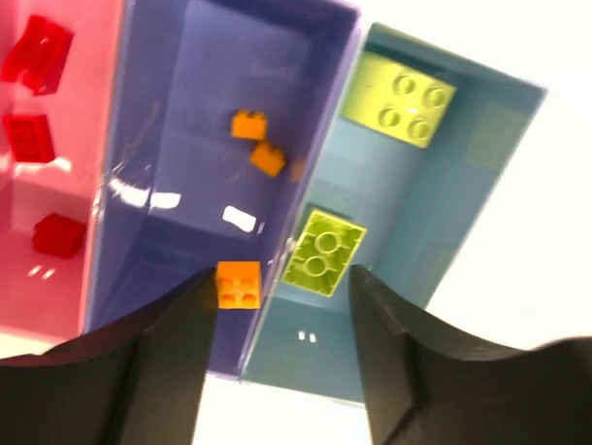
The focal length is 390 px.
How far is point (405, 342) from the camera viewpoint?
0.075 m

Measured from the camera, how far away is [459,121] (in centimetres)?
18.6

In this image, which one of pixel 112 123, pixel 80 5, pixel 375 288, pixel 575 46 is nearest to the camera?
pixel 375 288

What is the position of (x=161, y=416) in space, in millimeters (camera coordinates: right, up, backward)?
(-31, -45, -87)

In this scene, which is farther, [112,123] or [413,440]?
[112,123]

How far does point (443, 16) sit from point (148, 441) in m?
0.213

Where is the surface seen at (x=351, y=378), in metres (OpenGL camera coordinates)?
(0.030, -0.084, -0.204)

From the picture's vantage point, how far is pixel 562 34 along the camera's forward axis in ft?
0.644

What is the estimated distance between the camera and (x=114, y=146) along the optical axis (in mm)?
139

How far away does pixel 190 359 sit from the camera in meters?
0.110

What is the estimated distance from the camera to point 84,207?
0.720ft

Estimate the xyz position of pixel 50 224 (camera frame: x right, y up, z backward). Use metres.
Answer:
(-0.137, -0.001, -0.213)

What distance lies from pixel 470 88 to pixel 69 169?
21.2 centimetres

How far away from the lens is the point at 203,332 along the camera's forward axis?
12.4cm

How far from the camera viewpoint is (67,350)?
7.3 cm

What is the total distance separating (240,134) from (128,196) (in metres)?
0.060

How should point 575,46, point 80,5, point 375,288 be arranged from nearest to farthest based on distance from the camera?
point 375,288 < point 80,5 < point 575,46

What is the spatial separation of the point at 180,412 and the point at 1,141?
0.175 metres

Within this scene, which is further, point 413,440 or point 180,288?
point 180,288

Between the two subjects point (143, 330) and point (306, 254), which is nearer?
point (143, 330)

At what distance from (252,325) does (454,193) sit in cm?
11.1

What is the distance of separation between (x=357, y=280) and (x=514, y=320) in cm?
20.4

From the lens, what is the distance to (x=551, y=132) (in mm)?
217
